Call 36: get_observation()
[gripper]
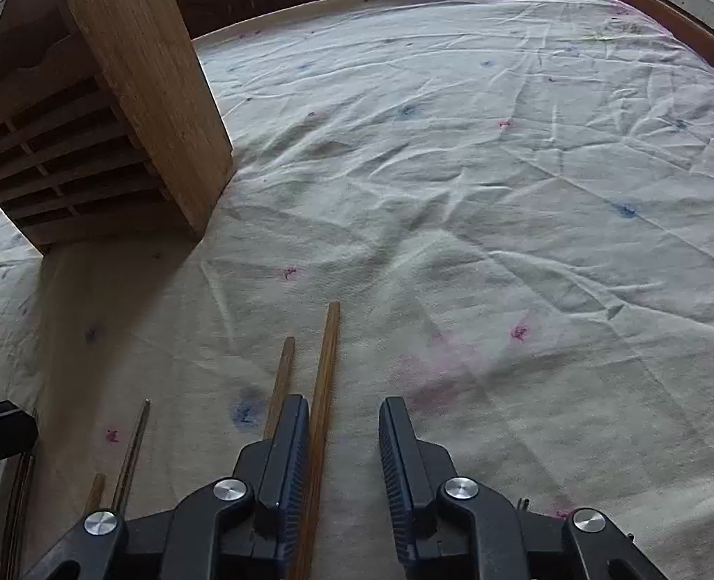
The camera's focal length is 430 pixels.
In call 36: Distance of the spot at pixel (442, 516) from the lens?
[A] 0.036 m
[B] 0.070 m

B

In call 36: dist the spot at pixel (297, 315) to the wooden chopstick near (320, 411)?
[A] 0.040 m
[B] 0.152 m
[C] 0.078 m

A

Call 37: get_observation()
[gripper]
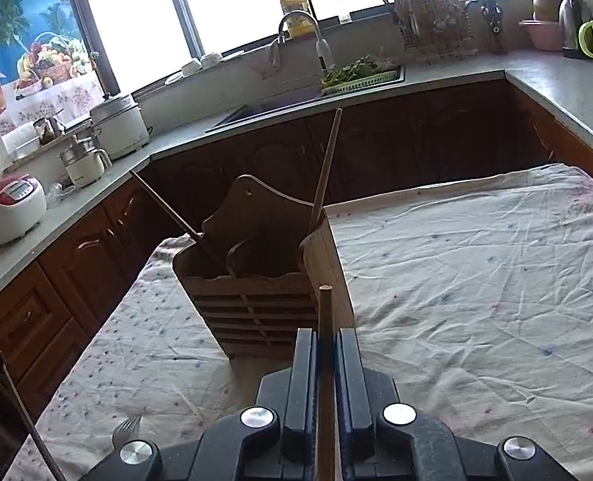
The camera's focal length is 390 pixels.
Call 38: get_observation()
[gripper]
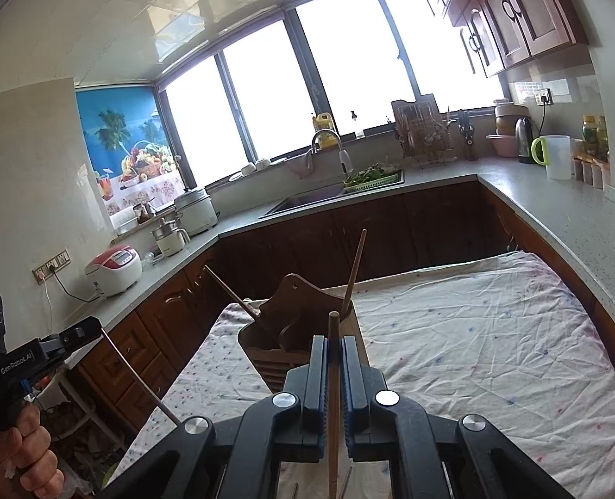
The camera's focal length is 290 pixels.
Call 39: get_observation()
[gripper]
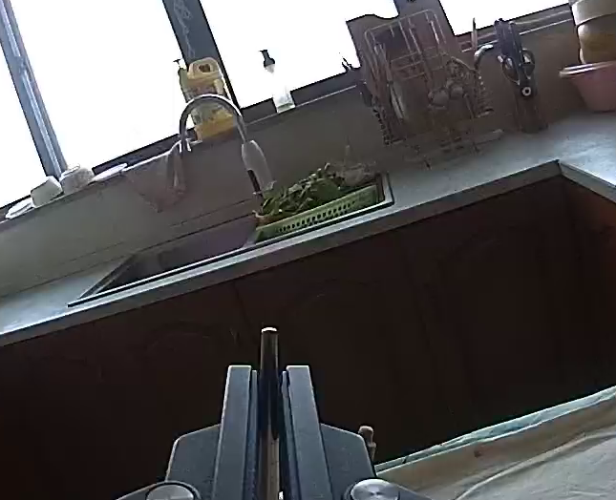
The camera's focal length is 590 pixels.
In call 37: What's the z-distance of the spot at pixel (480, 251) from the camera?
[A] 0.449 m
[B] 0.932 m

A

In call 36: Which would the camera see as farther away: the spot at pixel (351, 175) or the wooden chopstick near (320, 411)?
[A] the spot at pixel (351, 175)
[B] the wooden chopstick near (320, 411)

A

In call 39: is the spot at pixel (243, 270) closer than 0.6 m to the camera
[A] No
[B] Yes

A

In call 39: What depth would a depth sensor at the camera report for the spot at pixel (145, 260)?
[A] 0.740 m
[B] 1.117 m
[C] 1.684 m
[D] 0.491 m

C

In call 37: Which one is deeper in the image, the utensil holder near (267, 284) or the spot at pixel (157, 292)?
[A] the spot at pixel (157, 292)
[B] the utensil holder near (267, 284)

A

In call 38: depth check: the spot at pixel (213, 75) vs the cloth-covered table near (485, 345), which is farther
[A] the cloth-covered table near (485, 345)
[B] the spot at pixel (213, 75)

B

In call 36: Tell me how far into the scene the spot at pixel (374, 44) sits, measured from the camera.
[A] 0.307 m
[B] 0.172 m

A

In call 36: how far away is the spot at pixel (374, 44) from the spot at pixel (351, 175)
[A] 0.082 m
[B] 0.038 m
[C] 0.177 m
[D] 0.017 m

C

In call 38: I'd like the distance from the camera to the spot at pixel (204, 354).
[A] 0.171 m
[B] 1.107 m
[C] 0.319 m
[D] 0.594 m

D

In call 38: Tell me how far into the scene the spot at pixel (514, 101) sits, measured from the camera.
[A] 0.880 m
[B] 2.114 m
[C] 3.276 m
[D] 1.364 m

D

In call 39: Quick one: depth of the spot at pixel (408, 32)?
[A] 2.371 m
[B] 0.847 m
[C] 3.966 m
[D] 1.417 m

D

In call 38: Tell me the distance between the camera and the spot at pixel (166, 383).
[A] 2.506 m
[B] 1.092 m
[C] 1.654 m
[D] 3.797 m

B

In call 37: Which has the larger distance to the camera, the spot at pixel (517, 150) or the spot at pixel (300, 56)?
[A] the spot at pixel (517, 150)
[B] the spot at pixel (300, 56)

B

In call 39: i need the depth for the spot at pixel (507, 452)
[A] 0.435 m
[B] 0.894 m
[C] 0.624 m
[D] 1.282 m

A

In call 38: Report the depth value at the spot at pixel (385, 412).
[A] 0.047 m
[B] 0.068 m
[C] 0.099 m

B

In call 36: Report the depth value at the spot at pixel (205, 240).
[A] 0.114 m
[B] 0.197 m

B

